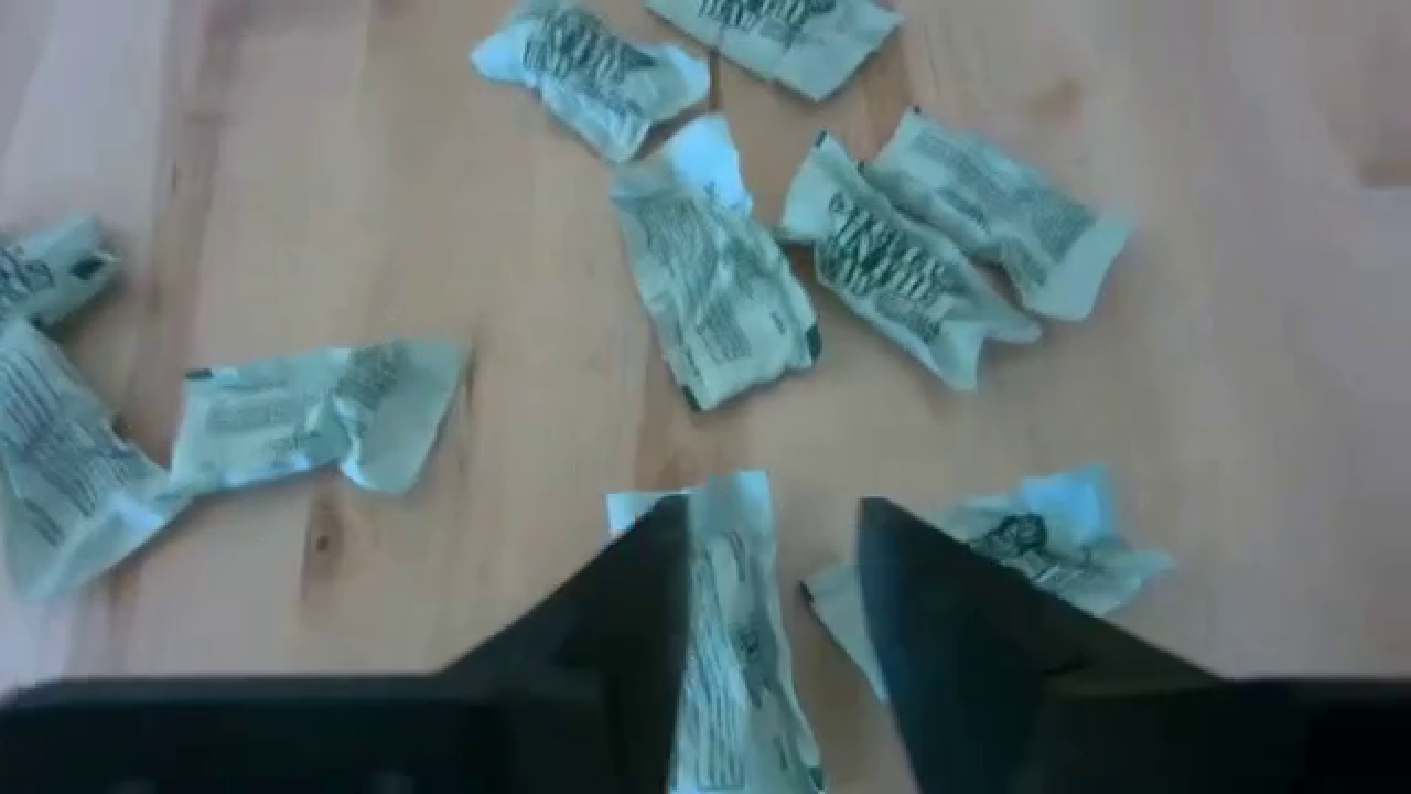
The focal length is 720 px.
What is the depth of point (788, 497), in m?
0.133
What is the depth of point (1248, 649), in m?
0.119
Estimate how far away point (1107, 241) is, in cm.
13.9
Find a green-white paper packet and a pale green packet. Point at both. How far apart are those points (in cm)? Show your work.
Green-white paper packet: pixel (722, 294), depth ≈ 14.3 cm
Pale green packet: pixel (953, 179), depth ≈ 14.5 cm
Gap across the image ≈ 5.3 cm
Depth gap = 14.5 - 14.3 = 0.2 cm
Distance = sqrt(gap across the image^2 + depth gap^2) = sqrt(5.3^2 + 0.2^2) = 5.3 cm
